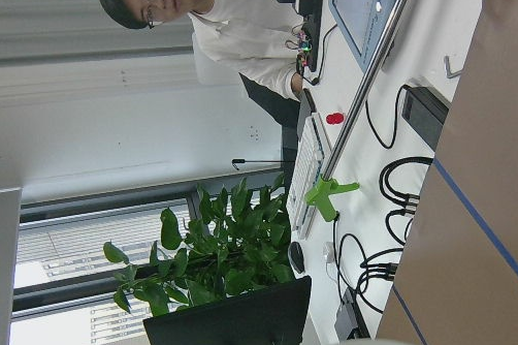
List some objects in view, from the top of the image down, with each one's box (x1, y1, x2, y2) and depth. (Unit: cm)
1. black power adapter: [401, 87, 449, 151]; 65.2 cm
2. white keyboard: [286, 113, 330, 240]; 112.6 cm
3. red plastic object: [326, 113, 345, 124]; 99.5 cm
4. green plastic clamp: [304, 178, 359, 222]; 93.5 cm
5. black computer mouse: [288, 241, 304, 274]; 156.3 cm
6. black power adapter: [334, 287, 370, 341]; 112.8 cm

